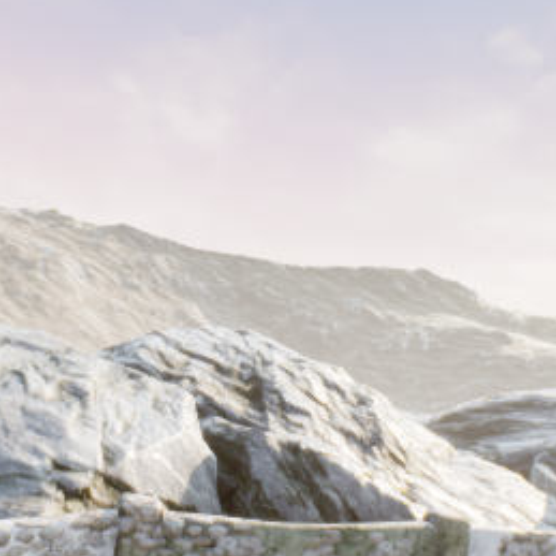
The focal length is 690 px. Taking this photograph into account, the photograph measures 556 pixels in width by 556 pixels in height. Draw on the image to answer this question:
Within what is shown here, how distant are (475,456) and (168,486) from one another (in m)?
19.9

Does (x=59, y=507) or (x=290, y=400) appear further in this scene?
(x=290, y=400)

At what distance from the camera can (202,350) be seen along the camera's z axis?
24.0m

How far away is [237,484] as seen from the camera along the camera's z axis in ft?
52.1

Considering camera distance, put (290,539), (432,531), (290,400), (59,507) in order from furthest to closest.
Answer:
1. (290,400)
2. (432,531)
3. (290,539)
4. (59,507)

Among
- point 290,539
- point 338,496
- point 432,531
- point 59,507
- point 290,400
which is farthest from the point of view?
point 290,400

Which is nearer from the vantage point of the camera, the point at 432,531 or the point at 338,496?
the point at 432,531

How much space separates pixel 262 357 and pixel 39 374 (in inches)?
448

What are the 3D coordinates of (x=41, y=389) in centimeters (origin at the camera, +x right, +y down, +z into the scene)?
(-481, 226, 1408)

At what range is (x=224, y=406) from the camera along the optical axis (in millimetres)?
19769

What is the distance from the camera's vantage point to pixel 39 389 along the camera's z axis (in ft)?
46.1

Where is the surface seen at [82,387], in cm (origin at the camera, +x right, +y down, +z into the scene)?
(-424, 236, 1501)

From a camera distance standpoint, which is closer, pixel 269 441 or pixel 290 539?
pixel 290 539

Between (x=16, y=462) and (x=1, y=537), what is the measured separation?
2037 mm

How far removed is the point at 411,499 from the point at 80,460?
9.31 meters

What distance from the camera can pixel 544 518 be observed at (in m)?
21.9

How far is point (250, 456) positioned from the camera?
16.1 m

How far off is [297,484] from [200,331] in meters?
11.5

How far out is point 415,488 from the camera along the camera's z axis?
68.5ft

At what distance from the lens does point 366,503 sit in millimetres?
15824

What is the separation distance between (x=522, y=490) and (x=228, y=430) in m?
12.3

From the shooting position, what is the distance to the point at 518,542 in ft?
48.4

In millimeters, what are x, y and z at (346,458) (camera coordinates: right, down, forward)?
(1737, 4596, 17975)
